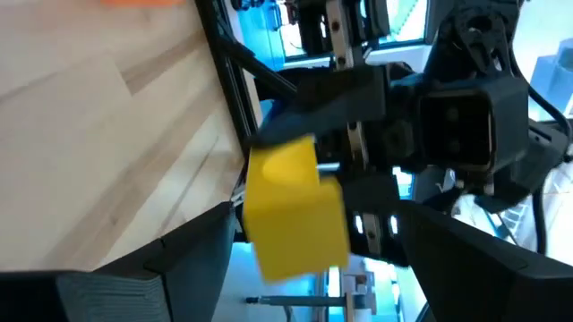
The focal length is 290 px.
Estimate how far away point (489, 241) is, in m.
0.070
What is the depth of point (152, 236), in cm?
29.6
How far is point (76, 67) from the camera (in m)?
0.224
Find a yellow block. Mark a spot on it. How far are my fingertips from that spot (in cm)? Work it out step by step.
Where the fingertips would meet: at (316, 214), depth: about 11.0 cm
Yellow block: at (293, 210), depth: about 8.5 cm
Forward = object depth - fingertip depth = 8.5 - 11.0 = -2.5 cm
Right of the fingertips: about -0.9 cm
Down from the fingertips: about -0.5 cm
Straight-line distance = sqrt(forward^2 + right^2 + down^2) = sqrt((-2.5)^2 + (-0.9)^2 + (-0.5)^2) = 2.7 cm
